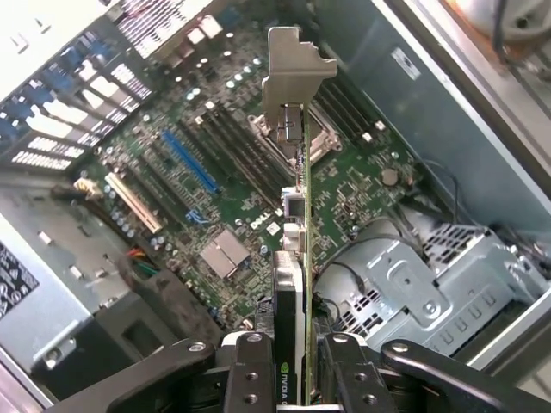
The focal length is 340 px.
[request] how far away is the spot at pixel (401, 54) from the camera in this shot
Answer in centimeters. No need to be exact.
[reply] About 29 cm
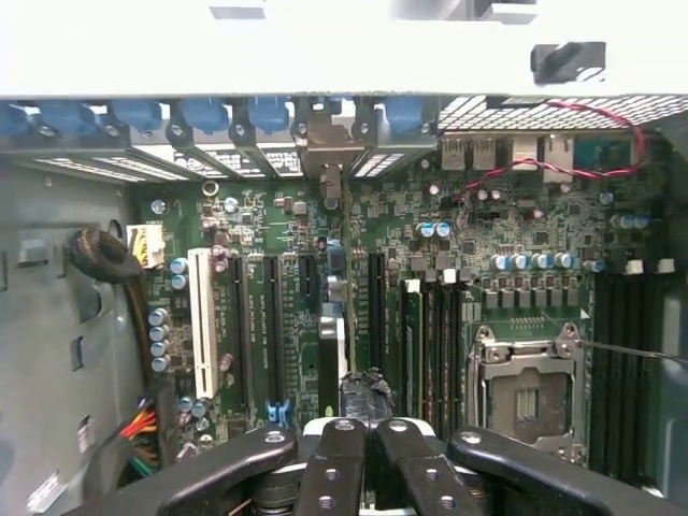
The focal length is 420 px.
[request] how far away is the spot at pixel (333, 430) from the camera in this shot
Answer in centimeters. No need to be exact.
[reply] About 11 cm
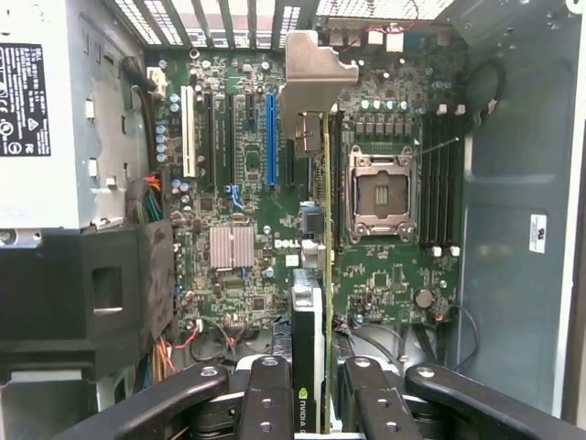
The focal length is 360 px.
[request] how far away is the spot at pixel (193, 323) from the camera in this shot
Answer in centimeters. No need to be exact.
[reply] About 38 cm
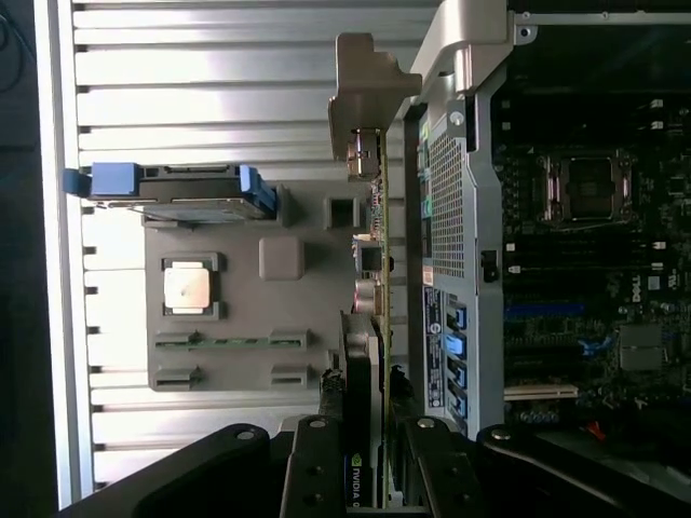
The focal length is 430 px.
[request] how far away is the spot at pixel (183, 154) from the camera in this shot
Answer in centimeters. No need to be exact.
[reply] About 42 cm
